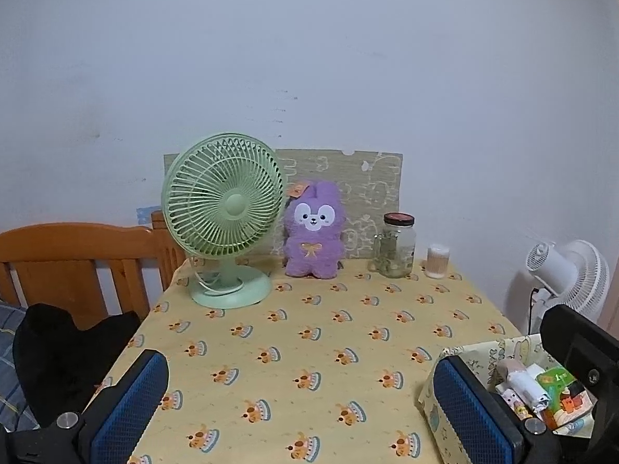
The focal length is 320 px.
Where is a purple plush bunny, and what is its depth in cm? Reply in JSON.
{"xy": [314, 217], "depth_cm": 70.9}
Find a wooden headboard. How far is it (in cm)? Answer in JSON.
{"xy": [53, 260], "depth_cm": 77.9}
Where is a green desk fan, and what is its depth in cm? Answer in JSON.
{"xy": [224, 187], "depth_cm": 48.4}
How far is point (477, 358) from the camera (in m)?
0.33
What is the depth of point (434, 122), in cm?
70.8
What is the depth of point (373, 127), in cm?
71.5
